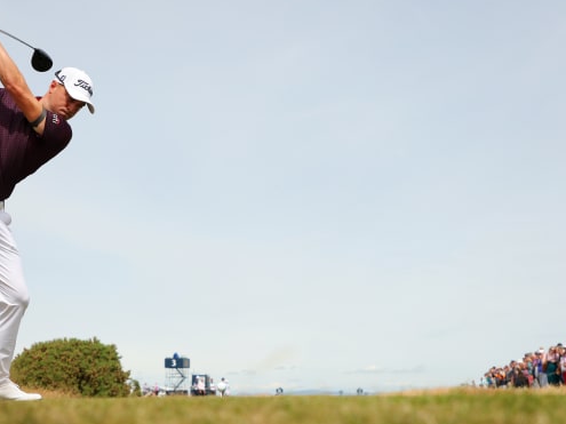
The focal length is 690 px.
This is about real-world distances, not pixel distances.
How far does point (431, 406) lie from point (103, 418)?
1570mm

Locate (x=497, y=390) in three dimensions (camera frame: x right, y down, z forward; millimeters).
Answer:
(1617, 1342, 5196)

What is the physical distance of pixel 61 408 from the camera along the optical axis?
3.76 metres

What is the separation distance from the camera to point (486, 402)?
11.5 feet

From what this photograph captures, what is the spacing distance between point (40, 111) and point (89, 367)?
1389 cm

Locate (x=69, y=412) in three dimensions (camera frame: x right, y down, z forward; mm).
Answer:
(-1092, 1022, 3499)

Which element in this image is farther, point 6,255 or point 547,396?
point 6,255

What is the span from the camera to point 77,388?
18893 millimetres

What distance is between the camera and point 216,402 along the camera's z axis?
4161 mm

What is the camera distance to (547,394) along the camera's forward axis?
14.1 ft

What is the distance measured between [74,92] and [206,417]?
15.8 ft

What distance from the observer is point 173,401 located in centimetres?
435

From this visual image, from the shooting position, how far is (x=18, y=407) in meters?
3.87

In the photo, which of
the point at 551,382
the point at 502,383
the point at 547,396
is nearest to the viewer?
the point at 547,396

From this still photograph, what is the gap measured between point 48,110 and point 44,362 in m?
13.5

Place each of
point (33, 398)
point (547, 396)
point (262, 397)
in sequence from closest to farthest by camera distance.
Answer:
point (547, 396), point (262, 397), point (33, 398)

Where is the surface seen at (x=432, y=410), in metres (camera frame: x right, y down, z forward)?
(0.68, 0.90, 3.13)

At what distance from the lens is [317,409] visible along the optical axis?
332 cm

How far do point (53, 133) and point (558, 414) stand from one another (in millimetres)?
5428

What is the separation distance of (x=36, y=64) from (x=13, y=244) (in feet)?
6.91

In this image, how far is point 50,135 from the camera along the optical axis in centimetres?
683

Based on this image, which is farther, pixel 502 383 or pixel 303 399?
pixel 502 383

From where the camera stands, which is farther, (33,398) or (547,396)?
(33,398)
